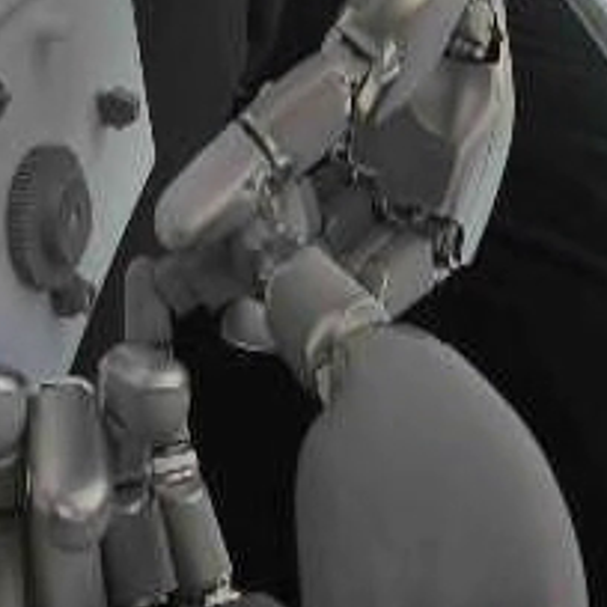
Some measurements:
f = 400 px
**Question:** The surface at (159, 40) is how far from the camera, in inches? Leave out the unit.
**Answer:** 11.6

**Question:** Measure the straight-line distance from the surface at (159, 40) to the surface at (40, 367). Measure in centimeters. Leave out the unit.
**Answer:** 23.4

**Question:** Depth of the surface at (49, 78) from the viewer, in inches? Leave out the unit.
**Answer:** 6.3

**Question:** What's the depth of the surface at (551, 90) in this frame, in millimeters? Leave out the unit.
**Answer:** 1269

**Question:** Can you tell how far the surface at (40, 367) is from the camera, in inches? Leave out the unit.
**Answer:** 7.2

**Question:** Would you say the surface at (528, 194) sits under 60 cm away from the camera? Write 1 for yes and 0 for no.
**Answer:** 0

